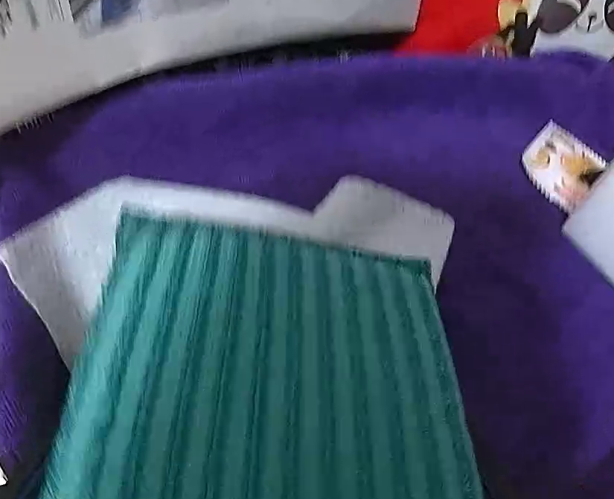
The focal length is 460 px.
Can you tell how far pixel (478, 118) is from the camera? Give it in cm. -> Depth: 20.2 centimeters.
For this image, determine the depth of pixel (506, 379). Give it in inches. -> I'd say 5.5 inches.
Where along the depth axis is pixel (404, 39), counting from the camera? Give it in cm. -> Estimated at 19.5 centimeters.
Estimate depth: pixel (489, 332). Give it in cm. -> 14.9 centimeters.
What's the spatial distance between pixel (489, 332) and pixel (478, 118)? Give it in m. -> Roughly 0.107 meters.
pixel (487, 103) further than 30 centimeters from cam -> No
